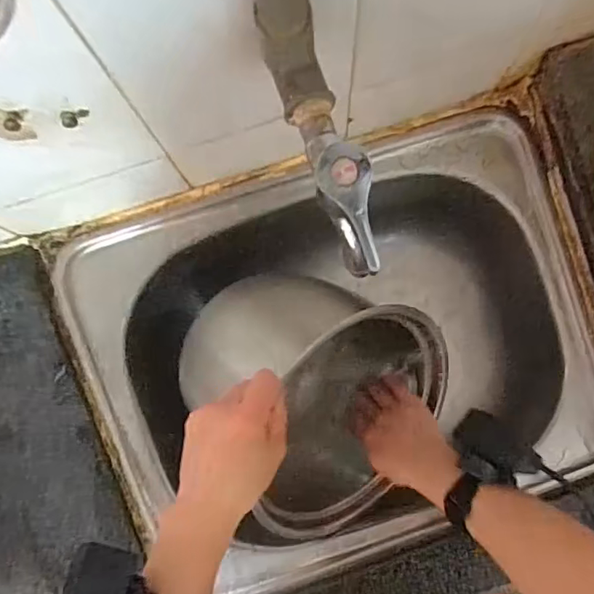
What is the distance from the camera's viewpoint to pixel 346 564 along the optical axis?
1.491 feet

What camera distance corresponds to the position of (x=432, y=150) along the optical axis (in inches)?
20.78

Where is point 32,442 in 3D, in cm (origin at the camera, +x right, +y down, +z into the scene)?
(-24.0, 13.8, 49.2)

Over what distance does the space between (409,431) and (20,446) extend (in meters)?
0.365

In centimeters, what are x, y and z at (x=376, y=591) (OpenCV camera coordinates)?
(7.5, 28.4, 44.5)

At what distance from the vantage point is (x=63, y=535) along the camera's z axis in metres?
0.470

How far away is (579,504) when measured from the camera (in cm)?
45.5

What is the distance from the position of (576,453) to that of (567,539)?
0.624ft

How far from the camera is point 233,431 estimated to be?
0.343 meters

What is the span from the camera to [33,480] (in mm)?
489

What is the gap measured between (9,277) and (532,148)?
0.500m

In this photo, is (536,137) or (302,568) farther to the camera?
(536,137)

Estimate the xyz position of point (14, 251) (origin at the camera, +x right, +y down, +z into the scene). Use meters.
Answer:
(-0.242, -0.032, 0.508)

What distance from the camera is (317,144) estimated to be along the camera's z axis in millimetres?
325

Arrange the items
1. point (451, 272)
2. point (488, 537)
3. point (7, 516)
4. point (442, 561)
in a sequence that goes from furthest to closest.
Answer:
point (451, 272), point (7, 516), point (442, 561), point (488, 537)

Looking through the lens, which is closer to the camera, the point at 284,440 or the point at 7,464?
the point at 284,440

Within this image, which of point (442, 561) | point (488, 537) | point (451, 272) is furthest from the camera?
point (451, 272)

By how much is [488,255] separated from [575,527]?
1.178 feet

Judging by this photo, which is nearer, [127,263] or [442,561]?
[442,561]

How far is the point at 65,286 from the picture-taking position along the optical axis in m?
0.513

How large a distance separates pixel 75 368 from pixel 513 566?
0.414 metres

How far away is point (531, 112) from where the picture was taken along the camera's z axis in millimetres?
512

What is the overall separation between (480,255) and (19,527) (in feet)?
1.850
